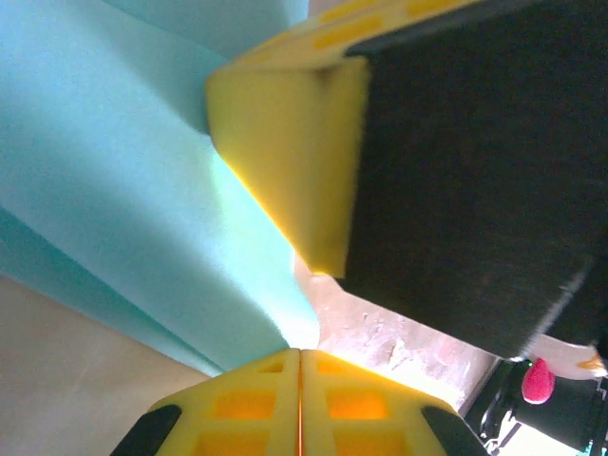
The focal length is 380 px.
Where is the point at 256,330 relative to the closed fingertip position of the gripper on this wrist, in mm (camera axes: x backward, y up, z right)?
(-3, 9, -12)

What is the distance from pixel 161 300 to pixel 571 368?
304 millimetres

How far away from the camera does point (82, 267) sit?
0.063 meters

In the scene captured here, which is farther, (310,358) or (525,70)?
(310,358)

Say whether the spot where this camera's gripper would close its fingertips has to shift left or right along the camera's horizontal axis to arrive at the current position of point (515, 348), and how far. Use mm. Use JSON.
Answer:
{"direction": "right", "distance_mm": 34}

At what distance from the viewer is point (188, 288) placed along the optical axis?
79mm

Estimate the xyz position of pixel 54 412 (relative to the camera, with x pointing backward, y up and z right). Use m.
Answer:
(-0.065, -0.032, -0.043)

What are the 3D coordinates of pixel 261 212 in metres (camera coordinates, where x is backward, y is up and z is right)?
(-0.090, 0.005, -0.009)

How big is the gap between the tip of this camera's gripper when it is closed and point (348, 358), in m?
0.046

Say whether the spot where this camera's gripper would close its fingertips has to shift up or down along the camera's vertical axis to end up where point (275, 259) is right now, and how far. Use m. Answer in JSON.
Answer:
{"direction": "up", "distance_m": 0.027}

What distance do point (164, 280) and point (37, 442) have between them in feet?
0.112

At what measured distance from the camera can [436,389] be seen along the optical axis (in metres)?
0.217

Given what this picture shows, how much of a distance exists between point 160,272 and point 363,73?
0.054 m

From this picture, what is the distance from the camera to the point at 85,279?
2.52 inches

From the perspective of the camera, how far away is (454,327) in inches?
2.39

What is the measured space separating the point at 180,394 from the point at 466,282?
54mm

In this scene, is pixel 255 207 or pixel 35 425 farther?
pixel 255 207

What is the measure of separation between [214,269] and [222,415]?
30mm

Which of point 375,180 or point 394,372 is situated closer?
point 375,180

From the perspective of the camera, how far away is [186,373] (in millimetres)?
84

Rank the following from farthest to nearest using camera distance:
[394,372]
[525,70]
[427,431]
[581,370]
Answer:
[581,370] → [394,372] → [427,431] → [525,70]

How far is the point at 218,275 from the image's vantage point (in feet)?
0.276

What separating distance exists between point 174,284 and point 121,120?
0.109ft

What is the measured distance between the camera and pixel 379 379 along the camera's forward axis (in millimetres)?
74

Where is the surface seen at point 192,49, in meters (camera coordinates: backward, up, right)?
(-0.069, 0.034, -0.020)

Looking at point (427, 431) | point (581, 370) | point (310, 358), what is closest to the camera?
point (427, 431)

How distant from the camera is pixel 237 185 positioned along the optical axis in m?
0.083
